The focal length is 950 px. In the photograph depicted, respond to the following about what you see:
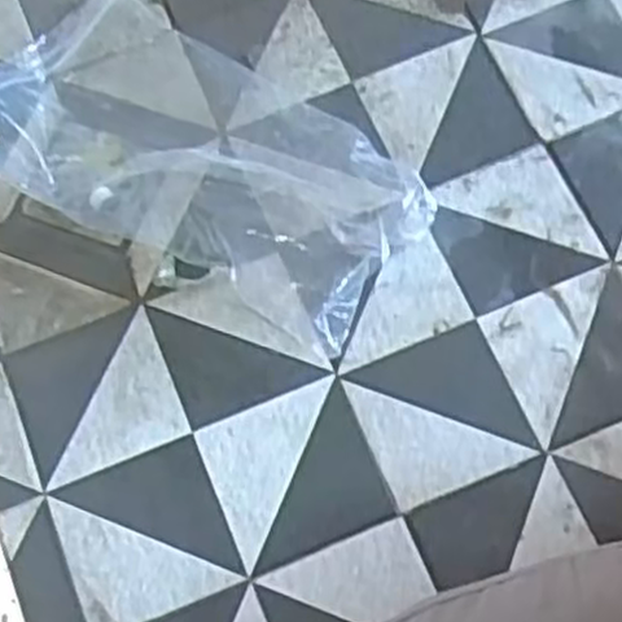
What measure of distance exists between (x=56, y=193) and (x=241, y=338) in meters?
0.224

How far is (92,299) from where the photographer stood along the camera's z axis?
82.2 cm

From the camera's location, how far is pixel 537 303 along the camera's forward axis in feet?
2.589

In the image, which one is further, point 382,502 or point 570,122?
point 570,122

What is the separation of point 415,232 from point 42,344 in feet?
1.086

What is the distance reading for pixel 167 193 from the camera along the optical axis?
0.797 m

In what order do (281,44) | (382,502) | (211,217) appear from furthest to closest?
(281,44) → (211,217) → (382,502)

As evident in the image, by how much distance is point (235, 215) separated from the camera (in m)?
0.805

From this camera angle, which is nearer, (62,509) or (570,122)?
(62,509)

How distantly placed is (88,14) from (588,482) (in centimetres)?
63.5

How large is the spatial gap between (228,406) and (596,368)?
30.1 centimetres

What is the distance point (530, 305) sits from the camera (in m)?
0.789

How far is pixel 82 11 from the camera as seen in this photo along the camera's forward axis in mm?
940

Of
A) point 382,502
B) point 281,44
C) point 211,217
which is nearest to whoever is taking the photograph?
point 382,502

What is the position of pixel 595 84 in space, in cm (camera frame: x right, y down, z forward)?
(25.8, -20.5, 87.3)

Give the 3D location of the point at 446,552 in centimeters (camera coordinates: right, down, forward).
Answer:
(10.3, 18.4, 71.2)

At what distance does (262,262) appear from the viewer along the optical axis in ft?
2.627

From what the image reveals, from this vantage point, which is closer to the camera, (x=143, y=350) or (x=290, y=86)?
(x=143, y=350)

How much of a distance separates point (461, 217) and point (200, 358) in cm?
25.5

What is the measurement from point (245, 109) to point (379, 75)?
126 millimetres

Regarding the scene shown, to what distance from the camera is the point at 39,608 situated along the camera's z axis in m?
0.719

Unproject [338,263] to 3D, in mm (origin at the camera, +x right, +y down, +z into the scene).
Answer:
(23, -39, 792)

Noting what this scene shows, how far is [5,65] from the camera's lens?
0.893 m
